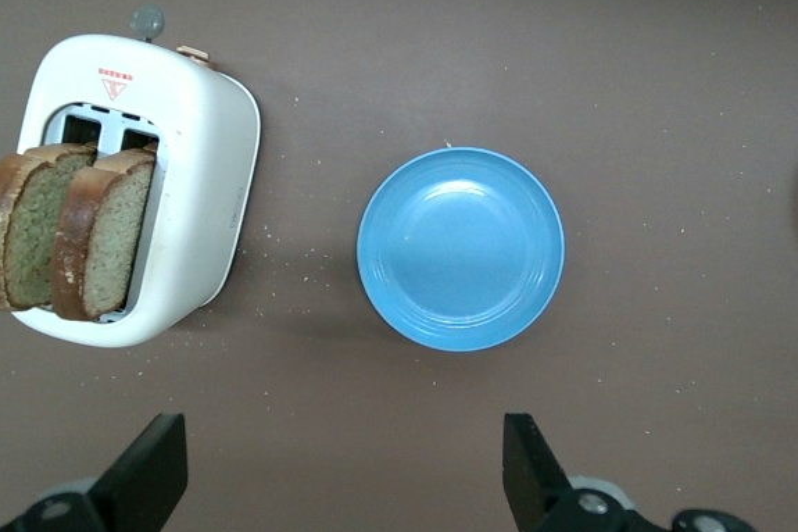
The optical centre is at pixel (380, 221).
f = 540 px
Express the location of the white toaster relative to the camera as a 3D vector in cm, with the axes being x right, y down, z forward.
(-17.7, -8.7, 36.5)
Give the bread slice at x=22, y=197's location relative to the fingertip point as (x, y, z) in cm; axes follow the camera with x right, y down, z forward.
(-20.0, -7.6, 14.9)
